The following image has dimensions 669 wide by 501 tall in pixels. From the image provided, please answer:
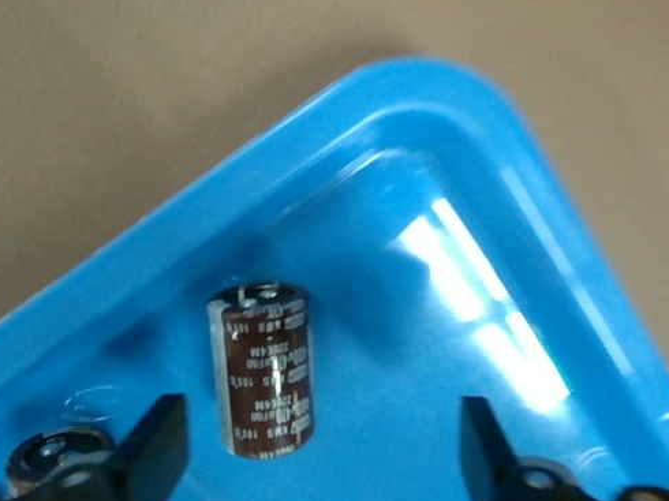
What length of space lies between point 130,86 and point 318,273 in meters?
0.081

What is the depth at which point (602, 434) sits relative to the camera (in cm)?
18.9

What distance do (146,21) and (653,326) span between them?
20.0 cm

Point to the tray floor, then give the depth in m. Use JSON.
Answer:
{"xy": [373, 219], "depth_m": 0.168}

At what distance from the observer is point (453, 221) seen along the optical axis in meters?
0.170

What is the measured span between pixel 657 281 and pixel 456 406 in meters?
0.085

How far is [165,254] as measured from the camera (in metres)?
0.138

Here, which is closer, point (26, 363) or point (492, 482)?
point (492, 482)

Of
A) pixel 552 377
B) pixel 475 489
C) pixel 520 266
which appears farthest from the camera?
pixel 552 377

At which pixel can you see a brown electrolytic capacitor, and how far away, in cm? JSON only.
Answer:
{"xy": [264, 369], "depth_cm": 14.9}

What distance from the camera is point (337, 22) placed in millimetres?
159

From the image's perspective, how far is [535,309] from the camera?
6.70 inches

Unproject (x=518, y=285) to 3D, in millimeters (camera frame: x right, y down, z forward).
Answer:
(60, 12, 171)

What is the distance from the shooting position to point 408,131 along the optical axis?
0.148m

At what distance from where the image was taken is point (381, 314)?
17.6 centimetres

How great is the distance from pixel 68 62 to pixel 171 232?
0.219 ft

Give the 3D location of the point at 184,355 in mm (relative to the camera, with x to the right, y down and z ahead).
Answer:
(-48, 34, 174)

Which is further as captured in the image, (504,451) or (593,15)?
(593,15)

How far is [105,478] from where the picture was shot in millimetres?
113
